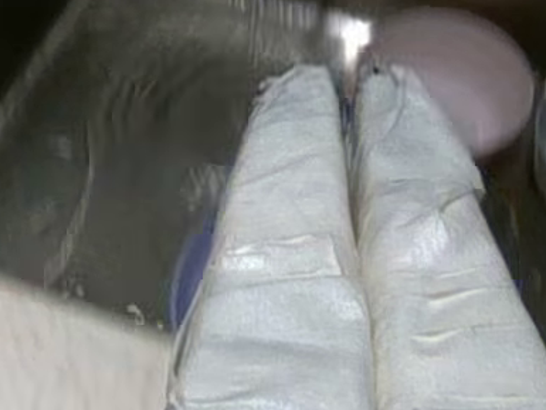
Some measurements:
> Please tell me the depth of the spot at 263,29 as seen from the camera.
69.9 centimetres
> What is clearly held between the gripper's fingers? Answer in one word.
Nothing
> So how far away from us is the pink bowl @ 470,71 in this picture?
65.0 centimetres
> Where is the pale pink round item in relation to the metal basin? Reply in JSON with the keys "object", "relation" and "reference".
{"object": "pale pink round item", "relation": "in", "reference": "metal basin"}
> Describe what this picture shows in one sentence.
A gripper with two fingers wrapped in white material reaches over a metal sink that has a pale pink round dish and a partly hidden blue object in it.
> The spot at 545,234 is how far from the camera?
61.2 centimetres
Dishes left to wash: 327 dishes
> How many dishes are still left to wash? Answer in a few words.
327 dishes
